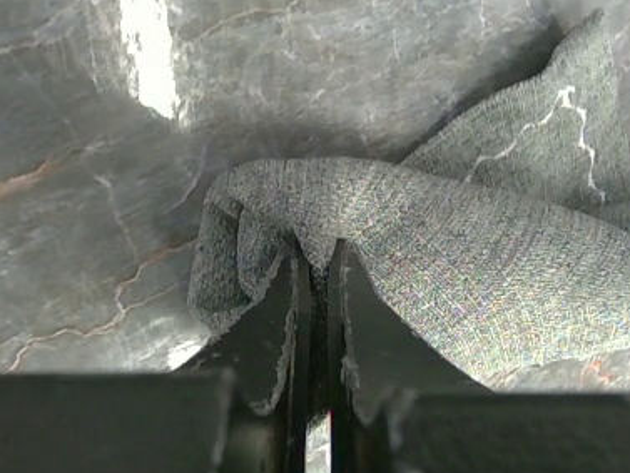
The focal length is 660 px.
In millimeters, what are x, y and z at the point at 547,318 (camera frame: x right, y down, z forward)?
(62, 22, 176)

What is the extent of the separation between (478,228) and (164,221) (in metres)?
0.08

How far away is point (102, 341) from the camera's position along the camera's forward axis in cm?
15.9

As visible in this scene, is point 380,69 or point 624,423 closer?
point 624,423

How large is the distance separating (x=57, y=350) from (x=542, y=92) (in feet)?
0.49

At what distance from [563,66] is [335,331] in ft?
0.44

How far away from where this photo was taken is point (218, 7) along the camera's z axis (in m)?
0.14

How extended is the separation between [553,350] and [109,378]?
0.17 metres

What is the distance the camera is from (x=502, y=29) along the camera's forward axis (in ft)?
0.60

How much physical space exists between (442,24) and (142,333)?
0.11 m

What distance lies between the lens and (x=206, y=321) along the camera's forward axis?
164mm

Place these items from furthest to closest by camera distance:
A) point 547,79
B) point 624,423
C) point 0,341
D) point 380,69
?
1. point 547,79
2. point 380,69
3. point 0,341
4. point 624,423

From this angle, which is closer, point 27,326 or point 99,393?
point 99,393

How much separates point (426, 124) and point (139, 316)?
0.09 m

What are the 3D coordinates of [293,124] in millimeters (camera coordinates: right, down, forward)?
(-5, -28, 160)

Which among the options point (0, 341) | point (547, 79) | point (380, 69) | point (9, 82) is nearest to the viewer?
point (9, 82)

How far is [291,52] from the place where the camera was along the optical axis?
15.2 cm

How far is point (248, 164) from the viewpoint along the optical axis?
0.15 meters

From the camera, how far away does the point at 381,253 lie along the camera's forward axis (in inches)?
6.09

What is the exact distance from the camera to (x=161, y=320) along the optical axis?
16.5 centimetres

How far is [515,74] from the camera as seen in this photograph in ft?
0.64

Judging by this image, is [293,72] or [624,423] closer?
[624,423]

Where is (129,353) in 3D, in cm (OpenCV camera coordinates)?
(-4.5, 2.8, 16.4)
